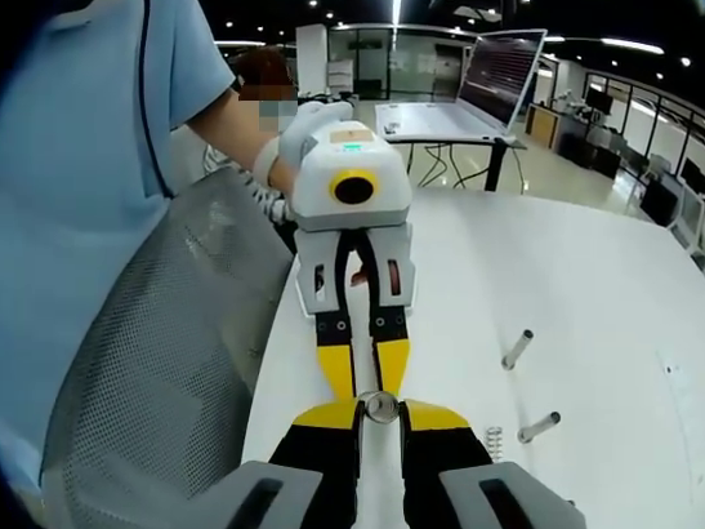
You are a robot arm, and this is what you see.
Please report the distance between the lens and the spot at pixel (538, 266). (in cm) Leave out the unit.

36.3

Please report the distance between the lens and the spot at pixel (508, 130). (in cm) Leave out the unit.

40.1

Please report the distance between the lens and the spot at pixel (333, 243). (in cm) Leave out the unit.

17.9

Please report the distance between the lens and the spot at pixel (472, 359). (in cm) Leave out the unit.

26.0

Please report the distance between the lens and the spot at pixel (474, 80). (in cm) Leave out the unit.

53.0

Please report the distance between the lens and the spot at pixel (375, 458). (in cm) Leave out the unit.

19.4

